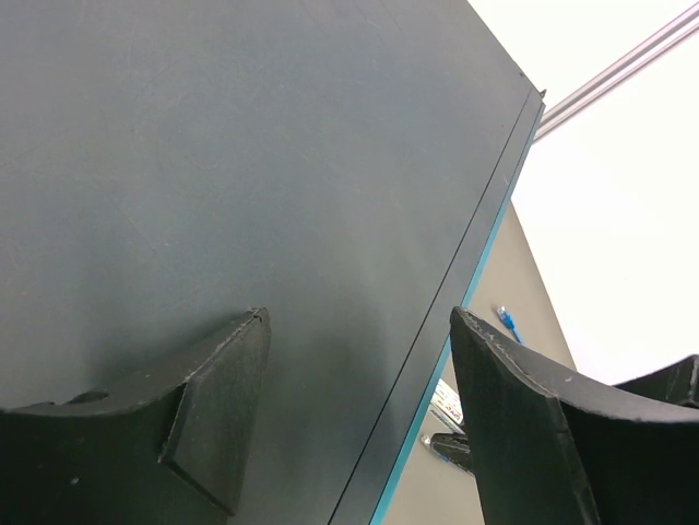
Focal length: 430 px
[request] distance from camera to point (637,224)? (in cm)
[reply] 75.0 cm.
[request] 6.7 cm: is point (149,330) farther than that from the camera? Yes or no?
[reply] Yes.
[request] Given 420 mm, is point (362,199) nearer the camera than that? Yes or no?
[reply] Yes.
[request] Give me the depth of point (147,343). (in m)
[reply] 0.131 m.
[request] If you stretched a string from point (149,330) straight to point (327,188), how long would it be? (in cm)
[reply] 9.7 cm.
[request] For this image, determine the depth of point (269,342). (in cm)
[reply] 15.5 cm.
